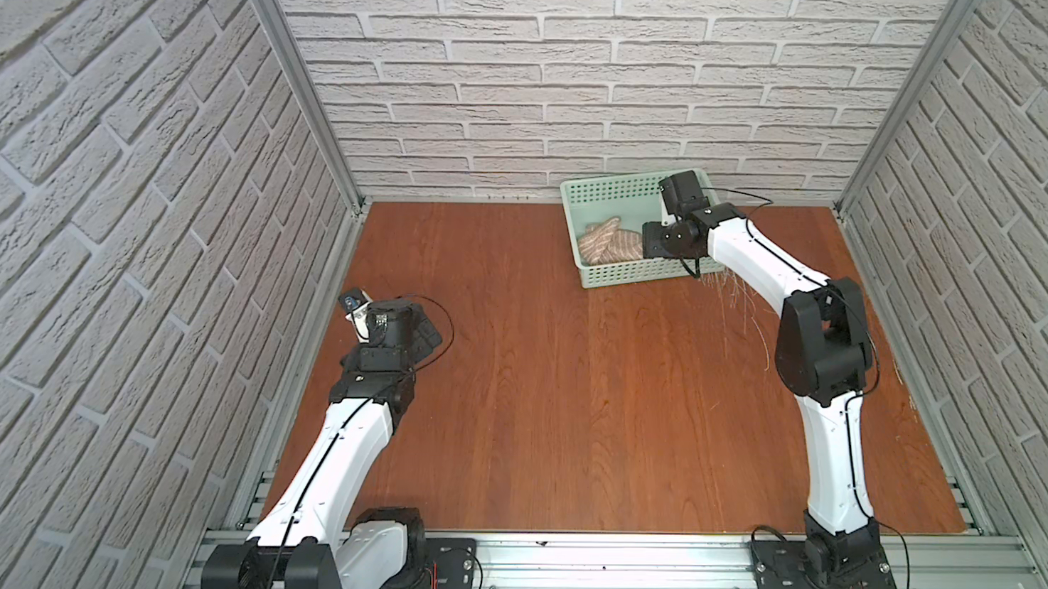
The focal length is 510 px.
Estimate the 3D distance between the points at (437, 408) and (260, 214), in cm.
46.0
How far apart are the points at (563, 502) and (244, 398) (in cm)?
56.0
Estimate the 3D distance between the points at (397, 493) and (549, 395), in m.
0.290
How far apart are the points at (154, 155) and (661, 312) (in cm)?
84.8
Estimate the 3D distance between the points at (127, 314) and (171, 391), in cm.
13.9
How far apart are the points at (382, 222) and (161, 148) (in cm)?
54.6
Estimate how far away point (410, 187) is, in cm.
124.4
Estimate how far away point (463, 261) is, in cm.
112.1
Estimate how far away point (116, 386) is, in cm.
61.8
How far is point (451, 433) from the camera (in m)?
0.886
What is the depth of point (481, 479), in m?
0.838
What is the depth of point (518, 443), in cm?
87.6
